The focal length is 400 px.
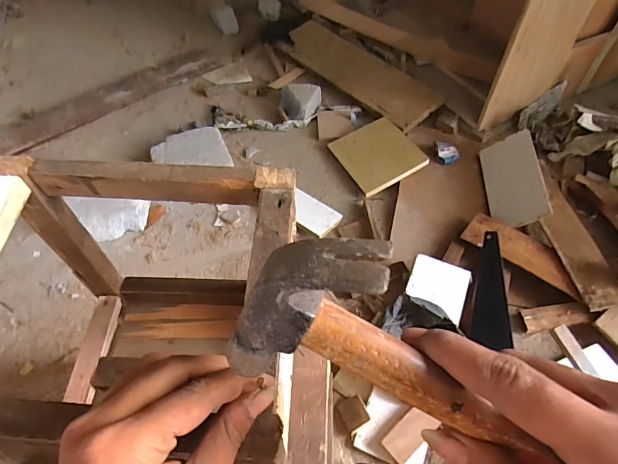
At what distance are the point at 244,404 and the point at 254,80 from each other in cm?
134.3

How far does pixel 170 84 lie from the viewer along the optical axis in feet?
4.473

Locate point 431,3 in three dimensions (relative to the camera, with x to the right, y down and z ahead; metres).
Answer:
(0.455, -0.847, 1.492)

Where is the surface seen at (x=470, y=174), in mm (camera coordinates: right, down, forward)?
(450, -158, 1118)

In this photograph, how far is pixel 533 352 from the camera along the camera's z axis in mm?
819

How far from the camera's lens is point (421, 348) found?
0.173 metres

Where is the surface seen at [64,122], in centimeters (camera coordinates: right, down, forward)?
(-73.7, -33.1, 121.6)

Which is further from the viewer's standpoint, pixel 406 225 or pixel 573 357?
pixel 406 225

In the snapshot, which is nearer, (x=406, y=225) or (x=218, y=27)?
(x=406, y=225)

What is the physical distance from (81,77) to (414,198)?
48.32 inches

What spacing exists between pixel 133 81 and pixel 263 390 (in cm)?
138.6

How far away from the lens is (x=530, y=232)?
0.980 m

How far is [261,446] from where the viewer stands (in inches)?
8.84

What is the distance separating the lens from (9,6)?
1.714m

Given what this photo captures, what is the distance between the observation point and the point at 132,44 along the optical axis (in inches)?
61.12

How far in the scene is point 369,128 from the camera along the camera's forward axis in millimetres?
1199

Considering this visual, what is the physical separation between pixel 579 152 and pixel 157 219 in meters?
1.157

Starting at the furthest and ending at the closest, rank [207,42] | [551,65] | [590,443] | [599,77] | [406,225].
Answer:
[207,42] → [599,77] → [551,65] → [406,225] → [590,443]

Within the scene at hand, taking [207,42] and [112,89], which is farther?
[207,42]

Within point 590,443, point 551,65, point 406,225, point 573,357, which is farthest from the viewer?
point 551,65

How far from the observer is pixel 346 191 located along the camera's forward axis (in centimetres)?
108.1

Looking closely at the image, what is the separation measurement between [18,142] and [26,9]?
0.979 metres

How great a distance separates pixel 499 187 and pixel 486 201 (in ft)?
0.154
